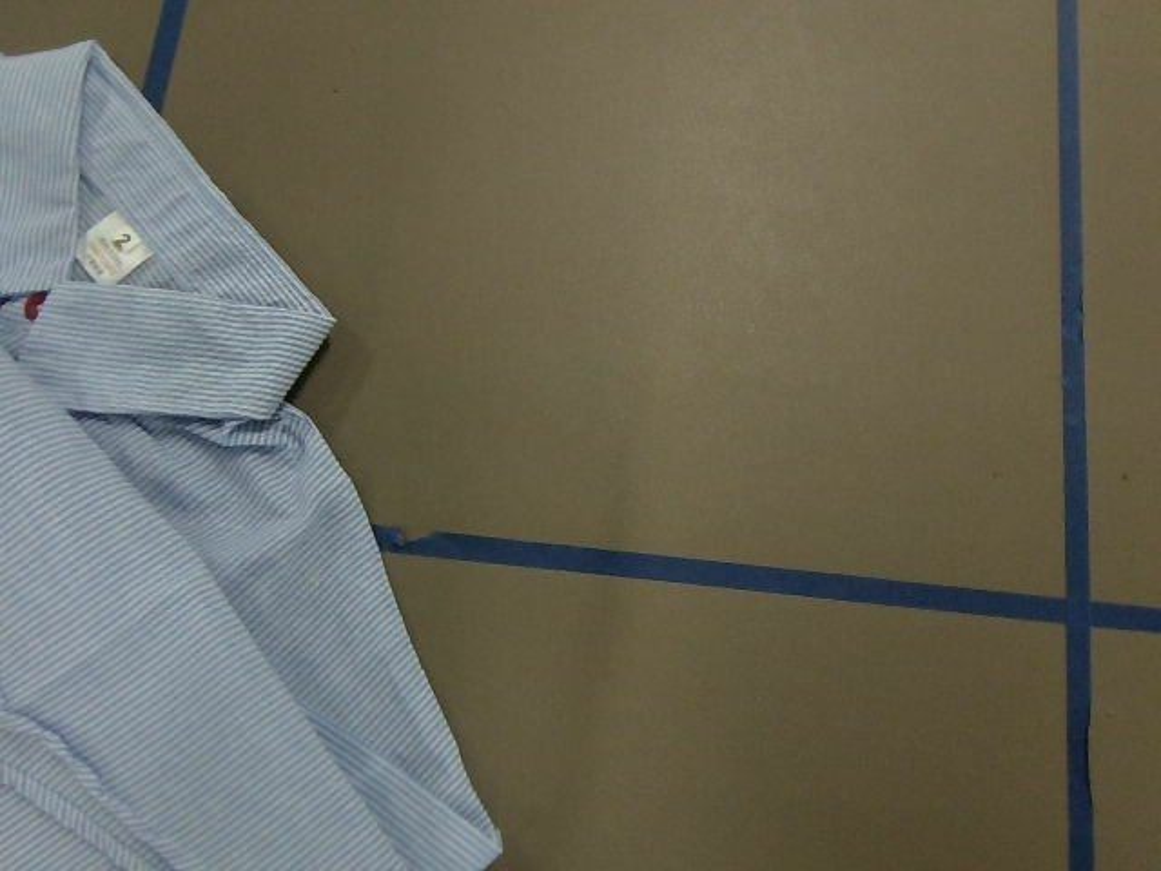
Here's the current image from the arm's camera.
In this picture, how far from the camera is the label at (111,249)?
Around 32.8 cm.

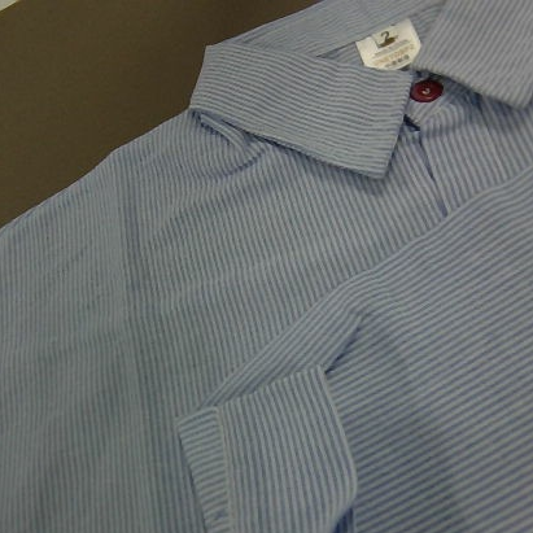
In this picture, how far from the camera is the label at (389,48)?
Around 27.2 cm.

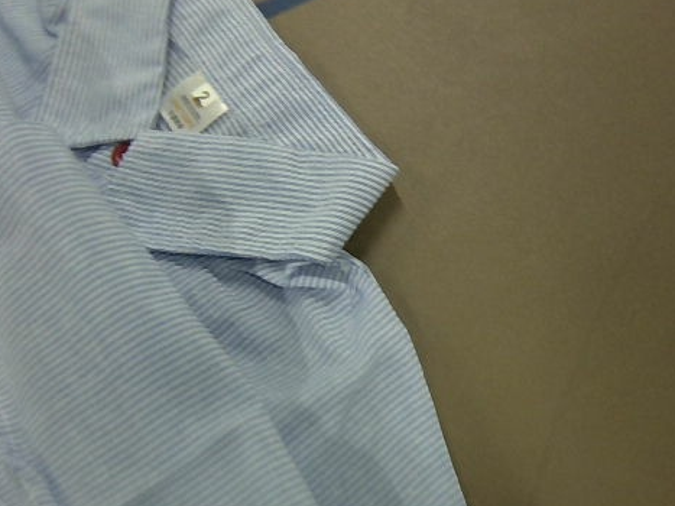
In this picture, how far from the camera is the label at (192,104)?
Around 27.4 cm.

